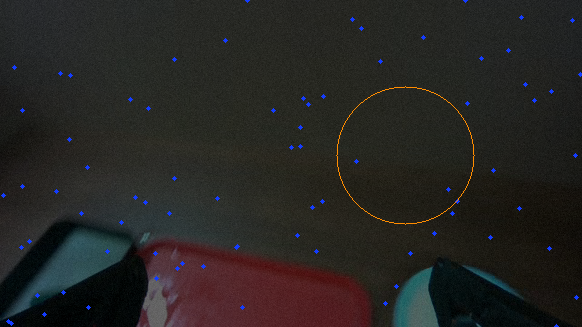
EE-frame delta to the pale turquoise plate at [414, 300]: Right: 182 millimeters, then down: 290 millimeters, then forward: 235 millimeters
